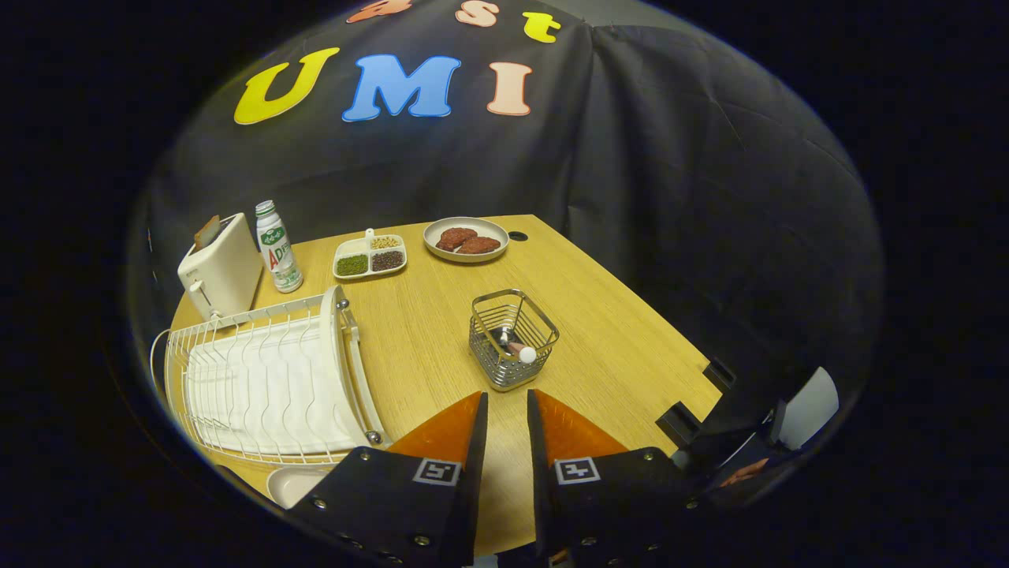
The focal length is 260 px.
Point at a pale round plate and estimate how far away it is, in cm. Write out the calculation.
Pixel: (485, 227)
Edges: (424, 239), (509, 239)
Span in pixels = 509 - 424 = 85 px
Real span ≈ 19.7 cm
Distance = focal length * real span / span in pixels = 260 * 19.7 / 85 = 60.3 cm
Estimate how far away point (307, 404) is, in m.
0.209
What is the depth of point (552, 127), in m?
0.771
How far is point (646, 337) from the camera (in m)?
0.399
